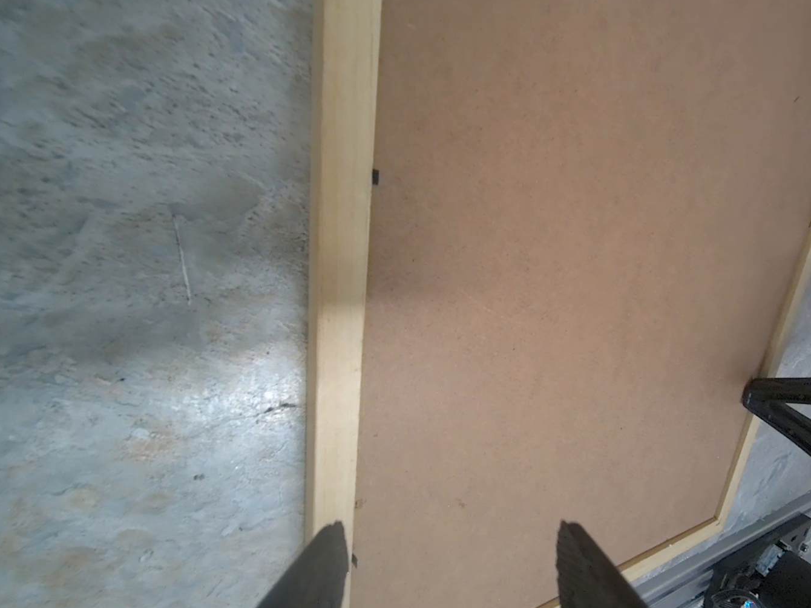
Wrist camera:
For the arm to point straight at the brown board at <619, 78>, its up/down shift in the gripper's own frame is 92 mm up.
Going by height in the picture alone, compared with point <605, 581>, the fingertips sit higher.
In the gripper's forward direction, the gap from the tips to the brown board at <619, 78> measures 125 mm.
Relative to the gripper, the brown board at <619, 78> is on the right.
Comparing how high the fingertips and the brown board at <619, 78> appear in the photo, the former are lower.
